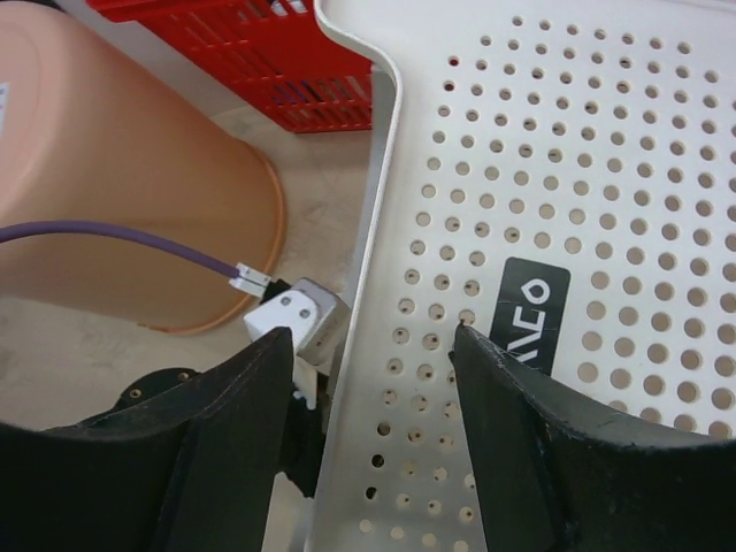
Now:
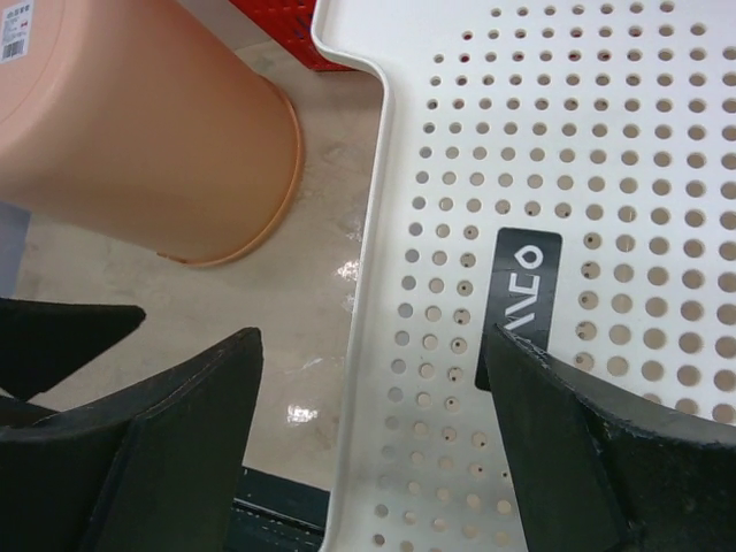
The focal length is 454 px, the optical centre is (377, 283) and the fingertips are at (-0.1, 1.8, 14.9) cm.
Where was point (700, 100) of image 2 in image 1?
[710, 148]
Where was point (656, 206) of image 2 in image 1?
[663, 250]
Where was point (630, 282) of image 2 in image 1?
[634, 326]
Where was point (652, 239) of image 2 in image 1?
[658, 284]
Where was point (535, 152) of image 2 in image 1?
[549, 180]
